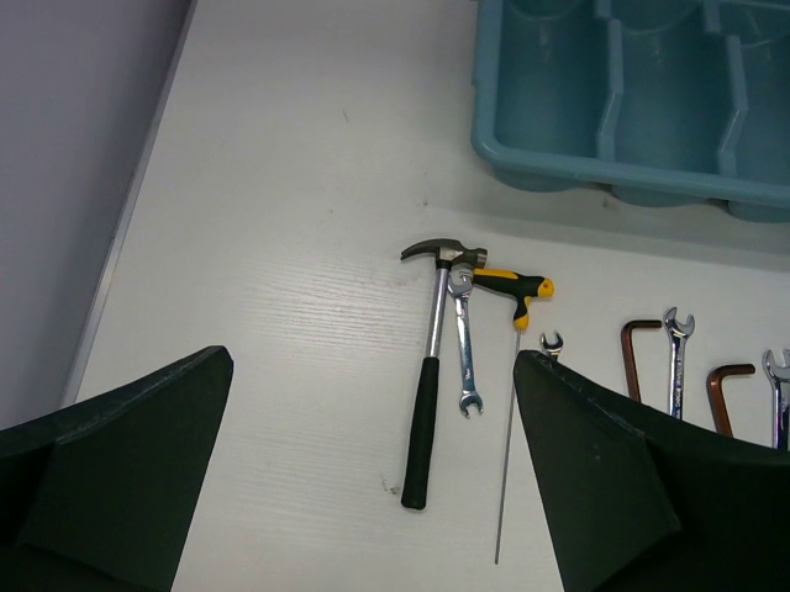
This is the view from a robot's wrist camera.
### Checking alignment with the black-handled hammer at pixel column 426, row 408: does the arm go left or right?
right

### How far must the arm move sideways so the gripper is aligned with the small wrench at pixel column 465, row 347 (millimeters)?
right: 74 mm

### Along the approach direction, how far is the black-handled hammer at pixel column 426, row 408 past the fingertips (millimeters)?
112 mm

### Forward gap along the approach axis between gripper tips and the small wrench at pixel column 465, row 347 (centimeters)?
16.9 cm

